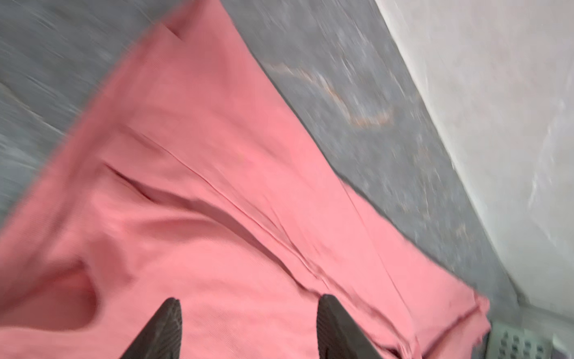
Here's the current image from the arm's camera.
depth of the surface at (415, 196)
That's 14.7 inches.
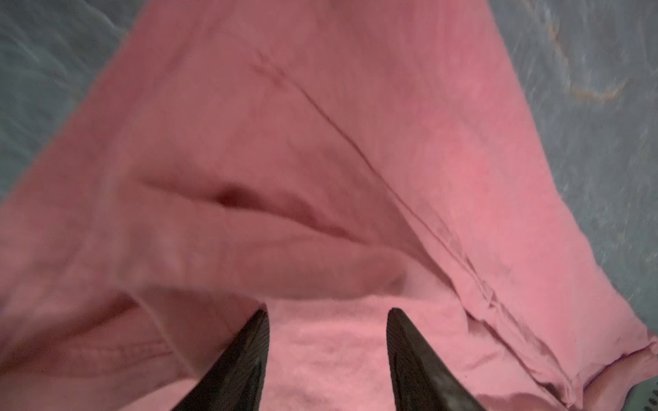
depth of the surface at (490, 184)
That's 5.2 inches.
